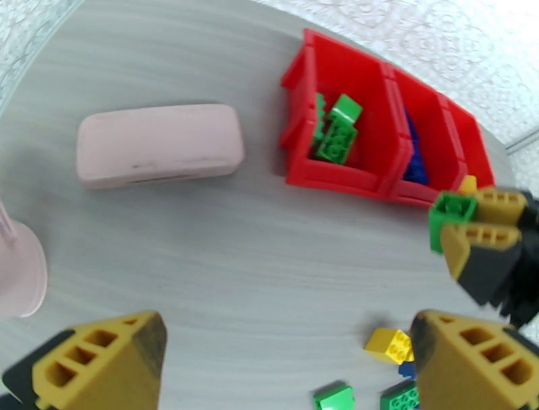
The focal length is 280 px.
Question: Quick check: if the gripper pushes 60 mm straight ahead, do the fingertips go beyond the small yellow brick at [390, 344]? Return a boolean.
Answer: False

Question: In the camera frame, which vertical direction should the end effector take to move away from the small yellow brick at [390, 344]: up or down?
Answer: Up

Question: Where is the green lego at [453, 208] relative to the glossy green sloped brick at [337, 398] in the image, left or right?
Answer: Right

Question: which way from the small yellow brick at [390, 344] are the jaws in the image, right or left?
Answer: Left

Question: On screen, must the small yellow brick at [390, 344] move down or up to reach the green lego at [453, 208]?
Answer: Up

